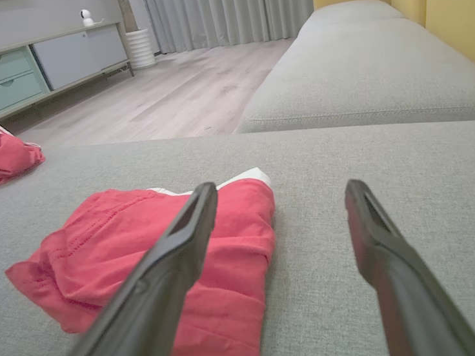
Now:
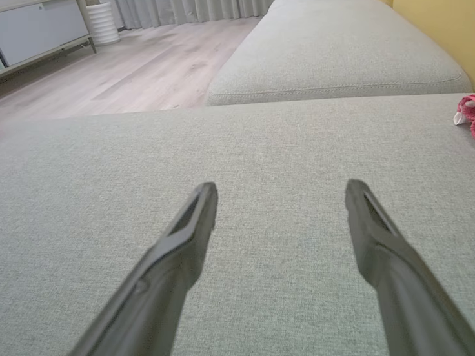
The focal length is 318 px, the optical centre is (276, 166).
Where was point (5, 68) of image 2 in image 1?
[50, 91]
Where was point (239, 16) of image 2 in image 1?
[268, 38]
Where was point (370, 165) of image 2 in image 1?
[420, 202]
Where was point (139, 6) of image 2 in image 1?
[174, 31]
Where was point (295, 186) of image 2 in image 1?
[341, 224]
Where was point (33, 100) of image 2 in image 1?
[75, 121]
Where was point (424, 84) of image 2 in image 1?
[466, 108]
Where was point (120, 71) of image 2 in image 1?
[155, 93]
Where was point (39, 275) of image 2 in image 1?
hidden
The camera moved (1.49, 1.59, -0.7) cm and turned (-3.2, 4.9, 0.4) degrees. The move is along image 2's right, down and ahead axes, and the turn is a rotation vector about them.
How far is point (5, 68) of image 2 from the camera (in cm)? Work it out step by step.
Same point in image 1: (50, 91)
Lens distortion: too large to triangulate
Depth by eye ≈ 201.2 cm
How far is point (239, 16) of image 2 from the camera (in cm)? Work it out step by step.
Same point in image 1: (268, 38)
Lens distortion: small
Without the rotation = (268, 38) rotated by (3.2, -4.9, -0.4) degrees = (239, 16)
Disparity in x = 239 - 239 = 0 px, too small to triangulate
Depth by eye ≈ 359.5 cm
